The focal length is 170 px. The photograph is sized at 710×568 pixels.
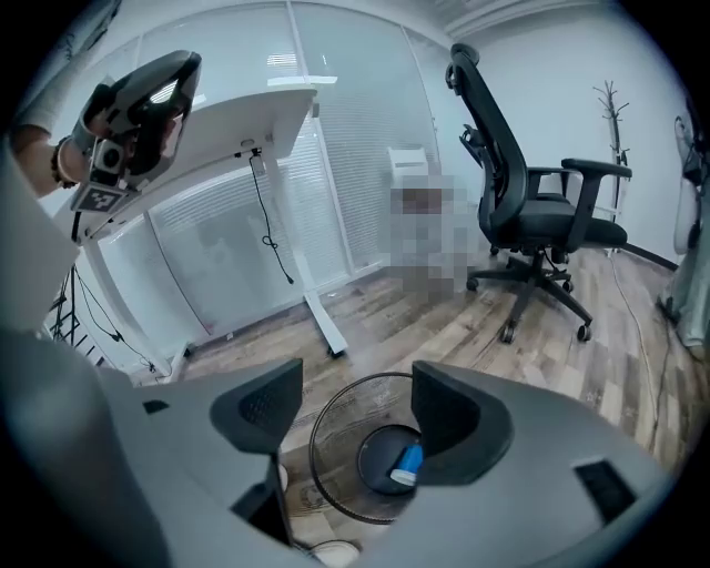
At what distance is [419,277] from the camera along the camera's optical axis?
3.423 ft

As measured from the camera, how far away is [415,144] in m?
1.088

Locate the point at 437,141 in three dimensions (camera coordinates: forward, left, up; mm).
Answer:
(1157, -743, 1222)

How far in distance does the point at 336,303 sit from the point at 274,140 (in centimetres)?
87.0

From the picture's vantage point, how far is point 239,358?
706 mm

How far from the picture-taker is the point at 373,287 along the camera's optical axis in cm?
106.7

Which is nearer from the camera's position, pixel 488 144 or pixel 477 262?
pixel 488 144

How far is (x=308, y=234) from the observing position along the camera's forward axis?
3.276 feet

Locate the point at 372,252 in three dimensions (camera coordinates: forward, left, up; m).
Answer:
(1.246, -0.134, 0.196)

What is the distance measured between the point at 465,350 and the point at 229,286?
1.225 meters

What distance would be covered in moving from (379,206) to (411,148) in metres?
0.573

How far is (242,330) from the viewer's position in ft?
3.030

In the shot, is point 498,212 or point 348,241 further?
point 348,241

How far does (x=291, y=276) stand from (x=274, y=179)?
0.617m

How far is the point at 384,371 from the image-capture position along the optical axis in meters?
0.545

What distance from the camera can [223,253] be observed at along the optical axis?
0.803 metres

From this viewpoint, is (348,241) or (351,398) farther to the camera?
(348,241)

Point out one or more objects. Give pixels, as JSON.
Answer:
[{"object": "cup", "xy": [408, 464]}, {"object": "round black wire-mesh trash bin", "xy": [333, 455]}, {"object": "frosted glass wall", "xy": [222, 239]}]
